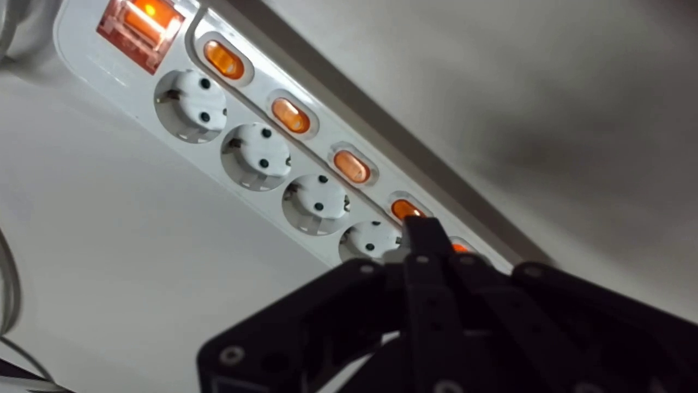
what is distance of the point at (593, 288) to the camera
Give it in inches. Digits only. 4.5
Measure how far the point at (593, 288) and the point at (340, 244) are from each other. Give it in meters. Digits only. 0.148
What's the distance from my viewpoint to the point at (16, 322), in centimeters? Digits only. 35.6
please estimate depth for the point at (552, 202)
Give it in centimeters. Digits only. 25.2
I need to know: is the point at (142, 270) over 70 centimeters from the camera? no
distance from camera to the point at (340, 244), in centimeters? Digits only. 24.1
